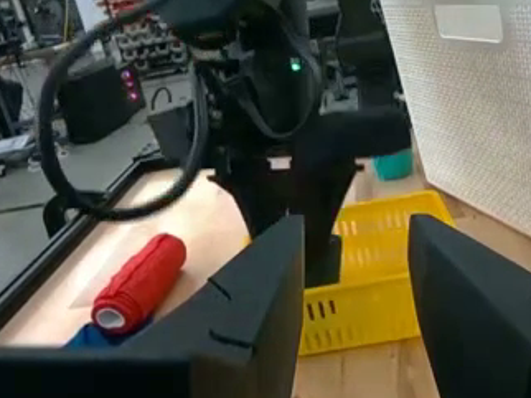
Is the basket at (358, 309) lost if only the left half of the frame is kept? yes
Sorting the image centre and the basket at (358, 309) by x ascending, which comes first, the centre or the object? the centre
